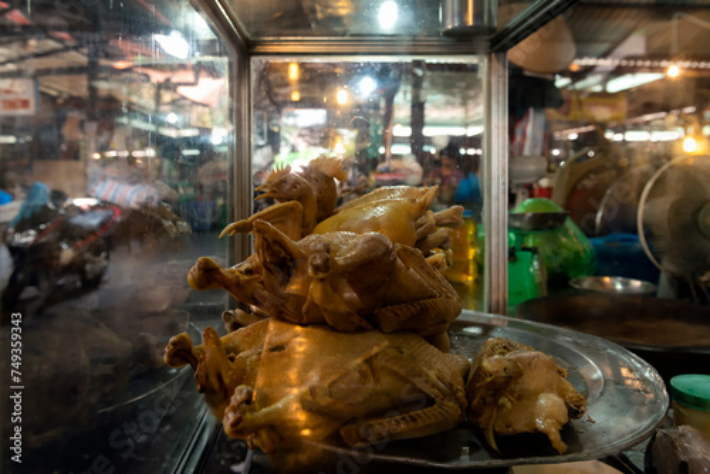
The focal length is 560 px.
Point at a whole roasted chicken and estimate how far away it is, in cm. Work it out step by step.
Position in the image: (324, 385)
Endpoints: (165, 359), (463, 393)
Span in the image = sqrt((463 - 165)^2 + (393 - 359)^2) = 300 px
Physical span: about 26.4 cm
Distance from the camera = focal length * physical span / span in the image = 560 * 26.4 / 300 = 49.3 cm
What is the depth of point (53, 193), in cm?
40.9
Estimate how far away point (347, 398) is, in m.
0.47
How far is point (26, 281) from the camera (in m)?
0.38
